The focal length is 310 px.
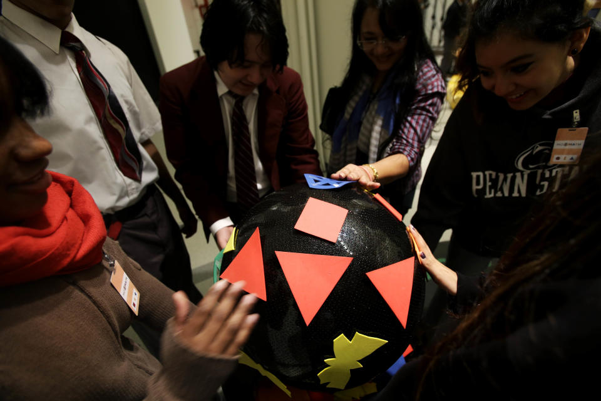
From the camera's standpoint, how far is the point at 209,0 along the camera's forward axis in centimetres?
196

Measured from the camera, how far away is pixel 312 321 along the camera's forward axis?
58 centimetres

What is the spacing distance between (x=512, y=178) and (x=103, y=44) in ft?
4.88

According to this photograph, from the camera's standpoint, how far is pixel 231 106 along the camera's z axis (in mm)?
1125

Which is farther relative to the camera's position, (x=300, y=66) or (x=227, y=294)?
(x=300, y=66)

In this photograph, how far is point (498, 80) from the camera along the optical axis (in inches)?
32.1

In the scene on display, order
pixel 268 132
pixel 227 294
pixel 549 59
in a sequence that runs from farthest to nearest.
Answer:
1. pixel 268 132
2. pixel 549 59
3. pixel 227 294

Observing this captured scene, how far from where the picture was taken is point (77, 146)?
3.15ft

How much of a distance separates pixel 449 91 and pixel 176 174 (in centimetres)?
218

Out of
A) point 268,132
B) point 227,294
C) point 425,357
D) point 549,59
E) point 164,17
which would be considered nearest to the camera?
point 425,357

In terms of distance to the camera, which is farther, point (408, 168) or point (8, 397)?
point (408, 168)

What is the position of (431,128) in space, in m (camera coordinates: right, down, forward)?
(0.53, -0.29, 1.24)

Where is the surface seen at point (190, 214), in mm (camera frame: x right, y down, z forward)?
(-510, 65, 1422)

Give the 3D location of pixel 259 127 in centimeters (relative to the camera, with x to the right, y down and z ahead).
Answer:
(-15, -27, 115)

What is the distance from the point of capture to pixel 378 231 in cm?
66

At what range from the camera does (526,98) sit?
2.77ft

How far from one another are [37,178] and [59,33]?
2.09ft

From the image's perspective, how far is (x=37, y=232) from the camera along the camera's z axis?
1.71 feet

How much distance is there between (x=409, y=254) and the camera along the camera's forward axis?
676mm

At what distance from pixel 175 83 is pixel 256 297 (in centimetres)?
84

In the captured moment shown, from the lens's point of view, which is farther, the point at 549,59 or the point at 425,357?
the point at 549,59

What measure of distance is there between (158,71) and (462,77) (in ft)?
6.24

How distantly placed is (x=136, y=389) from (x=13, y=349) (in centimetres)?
28
